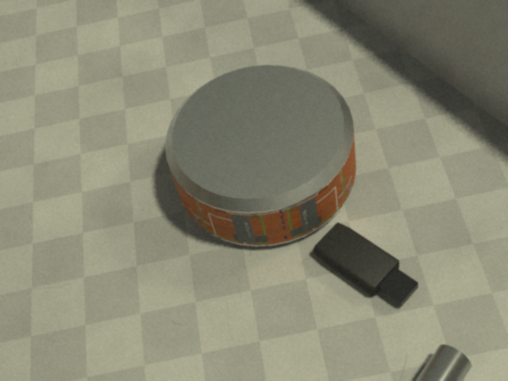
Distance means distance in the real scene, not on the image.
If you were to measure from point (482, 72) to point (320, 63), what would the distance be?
0.088m

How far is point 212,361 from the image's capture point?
32.8cm

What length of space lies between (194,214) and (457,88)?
0.146m

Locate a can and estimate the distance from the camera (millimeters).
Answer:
(263,154), 343 millimeters

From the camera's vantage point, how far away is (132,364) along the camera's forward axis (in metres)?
0.332

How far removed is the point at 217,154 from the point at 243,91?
0.037 meters

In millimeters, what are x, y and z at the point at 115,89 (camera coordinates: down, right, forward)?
(-55, -75, 429)

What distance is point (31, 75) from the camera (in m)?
0.445

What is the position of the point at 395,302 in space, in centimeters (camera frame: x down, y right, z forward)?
(4.6, 5.8, 32.8)

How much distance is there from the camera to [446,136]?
37.8 cm

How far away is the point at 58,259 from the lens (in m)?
0.369

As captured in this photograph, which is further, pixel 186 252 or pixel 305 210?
pixel 186 252

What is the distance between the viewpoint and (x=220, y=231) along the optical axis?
352 millimetres

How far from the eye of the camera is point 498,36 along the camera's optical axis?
0.343 meters

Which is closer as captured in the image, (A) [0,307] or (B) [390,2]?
(A) [0,307]

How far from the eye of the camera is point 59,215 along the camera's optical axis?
0.384 metres

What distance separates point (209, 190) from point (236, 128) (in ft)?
0.114

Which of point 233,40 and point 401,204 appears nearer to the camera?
point 401,204
